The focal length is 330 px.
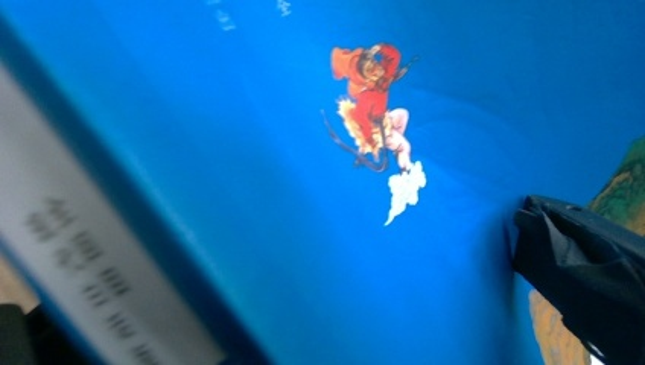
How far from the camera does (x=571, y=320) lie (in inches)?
2.90

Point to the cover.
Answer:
[265, 152]

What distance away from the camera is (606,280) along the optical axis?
6.6cm

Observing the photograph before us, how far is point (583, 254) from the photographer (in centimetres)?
7.5
